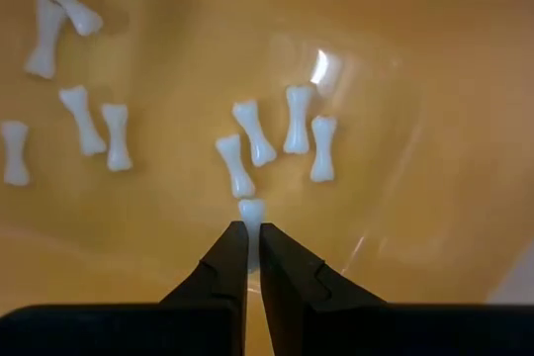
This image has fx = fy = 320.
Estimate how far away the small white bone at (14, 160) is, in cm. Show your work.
Real span ≈ 2.5 cm
Opposite edges: (14, 120), (15, 185)
Span in pixels = √((15 − 14)² + (185 − 120)²) = 65 px
Distance from the camera = focal length × real span ÷ span in pixels = 320 × 2.5 ÷ 65 = 12.3 cm
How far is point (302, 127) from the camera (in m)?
0.119
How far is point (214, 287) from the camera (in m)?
0.064
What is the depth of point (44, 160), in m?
0.122
